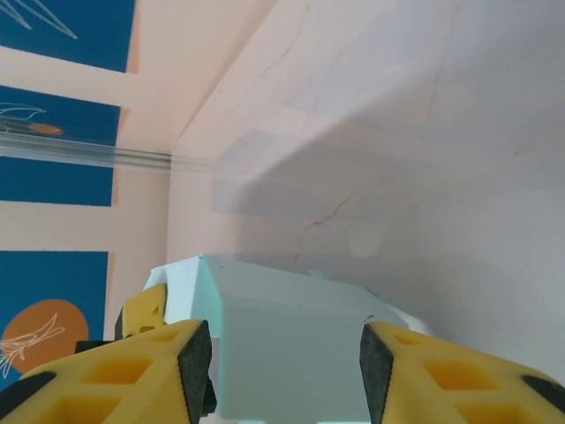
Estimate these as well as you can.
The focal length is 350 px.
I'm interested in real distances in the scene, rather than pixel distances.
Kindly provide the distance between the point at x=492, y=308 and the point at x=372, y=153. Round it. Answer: About 11cm.
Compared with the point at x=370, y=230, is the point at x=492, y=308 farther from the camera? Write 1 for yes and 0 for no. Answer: 0
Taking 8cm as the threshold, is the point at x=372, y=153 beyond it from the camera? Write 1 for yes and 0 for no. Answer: 1
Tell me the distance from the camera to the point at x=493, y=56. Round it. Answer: About 14cm.
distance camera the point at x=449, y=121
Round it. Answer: 16cm.
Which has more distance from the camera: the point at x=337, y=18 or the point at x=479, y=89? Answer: That's the point at x=337, y=18.
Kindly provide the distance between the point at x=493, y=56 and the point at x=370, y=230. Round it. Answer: About 10cm.
